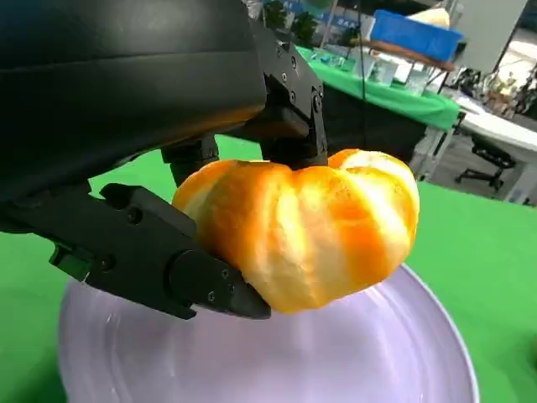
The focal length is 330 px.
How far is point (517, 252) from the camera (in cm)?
35.3
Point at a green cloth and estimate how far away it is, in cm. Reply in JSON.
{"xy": [474, 253], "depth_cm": 32.5}
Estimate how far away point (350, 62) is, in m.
1.009
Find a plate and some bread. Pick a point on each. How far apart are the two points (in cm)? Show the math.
Plate: at (384, 344), depth ≈ 18.6 cm
Bread: at (314, 234), depth ≈ 11.1 cm
Gap in the image plane ≈ 8.6 cm
Depth gap = 18.6 - 11.1 = 7.5 cm
Straight-line distance = √(gap in the image plane² + depth gap²) = √(8.6² + 7.5²) = 11.4 cm
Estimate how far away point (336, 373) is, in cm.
16.3
